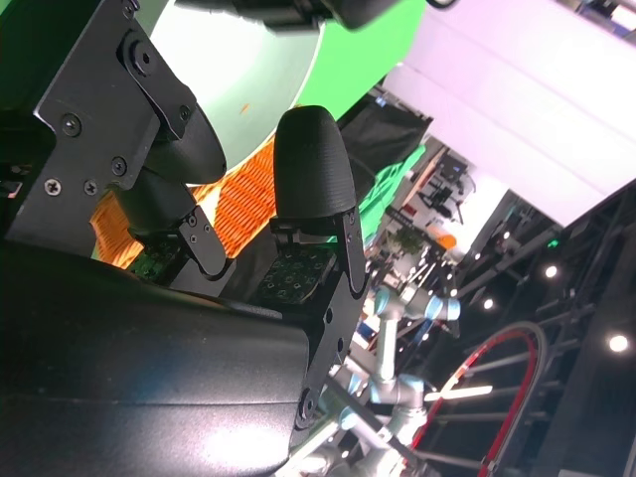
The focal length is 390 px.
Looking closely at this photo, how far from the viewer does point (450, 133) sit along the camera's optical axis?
3084 mm

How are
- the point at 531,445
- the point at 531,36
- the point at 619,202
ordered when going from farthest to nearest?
the point at 619,202, the point at 531,445, the point at 531,36

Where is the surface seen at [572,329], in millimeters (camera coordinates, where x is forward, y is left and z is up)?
(4145, -2717, -995)

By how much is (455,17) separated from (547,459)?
348.5cm

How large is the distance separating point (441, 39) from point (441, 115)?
0.56 metres

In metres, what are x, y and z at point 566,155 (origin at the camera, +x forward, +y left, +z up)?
(2.554, -1.633, 0.550)

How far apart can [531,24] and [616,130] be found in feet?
2.69

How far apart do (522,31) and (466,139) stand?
0.84 metres

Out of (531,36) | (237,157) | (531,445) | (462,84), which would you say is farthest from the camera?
(531,445)

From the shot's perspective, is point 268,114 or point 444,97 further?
point 444,97

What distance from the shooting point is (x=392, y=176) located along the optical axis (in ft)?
3.95

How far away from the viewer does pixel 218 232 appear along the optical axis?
524 millimetres

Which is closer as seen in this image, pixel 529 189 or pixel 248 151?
pixel 248 151

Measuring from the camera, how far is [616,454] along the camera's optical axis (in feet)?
8.74

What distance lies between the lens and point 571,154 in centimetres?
252.6

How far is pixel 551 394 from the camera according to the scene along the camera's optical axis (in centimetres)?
389.1

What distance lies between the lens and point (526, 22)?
2.31 m

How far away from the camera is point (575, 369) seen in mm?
3528

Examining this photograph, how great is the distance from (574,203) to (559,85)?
822 mm

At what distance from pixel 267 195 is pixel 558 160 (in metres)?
2.68

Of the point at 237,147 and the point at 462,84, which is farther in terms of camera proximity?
the point at 462,84

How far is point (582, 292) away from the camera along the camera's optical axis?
4.27 meters

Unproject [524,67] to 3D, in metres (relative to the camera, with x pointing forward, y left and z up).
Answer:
(2.446, -1.291, 1.094)
